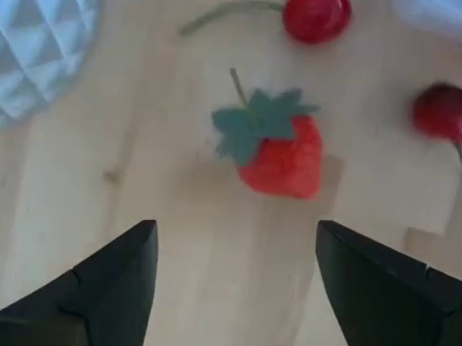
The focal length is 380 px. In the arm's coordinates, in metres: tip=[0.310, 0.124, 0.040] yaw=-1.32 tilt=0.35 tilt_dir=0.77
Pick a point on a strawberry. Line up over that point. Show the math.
Strawberry: at (271, 142)
Going straight down, the gripper lands at: (258, 210)
Offset right in the picture ≈ 0.005 m
Offset up in the picture ≈ 0.028 m
Picture right, in the arm's axes = (cos(yaw), sin(yaw)) = (cos(-1.32), sin(-1.32)) = (0.248, -0.969)
Picture up, in the arm's axes = (-sin(yaw), cos(yaw)) = (0.969, 0.248)
Move = offset right × picture right + offset up × picture up = 0.005 × (0.248, -0.969) + 0.028 × (0.969, 0.248) = (0.028, 0.002) m
New position = tip + move = (0.310, 0.124) + (0.028, 0.002) = (0.338, 0.126) m
Distance to move = √(0.028² + 0.002²) = 0.028 m
Lined up before moving (within 0.02 m)? 0.028 ≥ 0.02, so no
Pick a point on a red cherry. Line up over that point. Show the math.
Red cherry: at (317, 12)
Going straight down, the gripper lands at: (258, 210)
Offset right in the picture ≈ 0.021 m
Offset up in the picture ≈ 0.072 m
Picture right, in the arm's axes = (cos(yaw), sin(yaw)) = (cos(-1.32), sin(-1.32)) = (0.248, -0.969)
Picture up, in the arm's axes = (-sin(yaw), cos(yaw)) = (0.969, 0.248)
Move = offset right × picture right + offset up × picture up = 0.021 × (0.248, -0.969) + 0.072 × (0.969, 0.248) = (0.075, -0.002) m
New position = tip + move = (0.310, 0.124) + (0.075, -0.002) = (0.385, 0.122) m
Distance to move = √(0.075² + (-0.002)²) = 0.075 m
Lined up before moving (within 0.02 m)? 0.075 ≥ 0.02, so no
